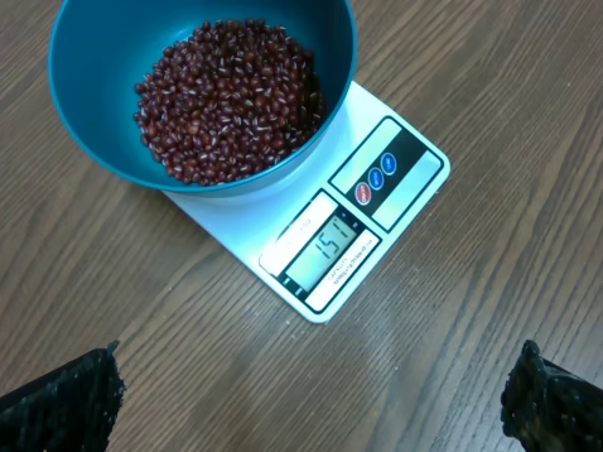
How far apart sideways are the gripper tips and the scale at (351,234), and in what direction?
Looks like 2.1 centimetres to the right.
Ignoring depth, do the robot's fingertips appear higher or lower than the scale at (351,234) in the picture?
In the picture, the robot's fingertips appear lower than the scale at (351,234).
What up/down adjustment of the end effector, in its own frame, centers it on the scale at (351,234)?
Go 5.6 centimetres down.
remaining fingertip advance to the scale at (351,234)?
I'd say 18.1 centimetres.
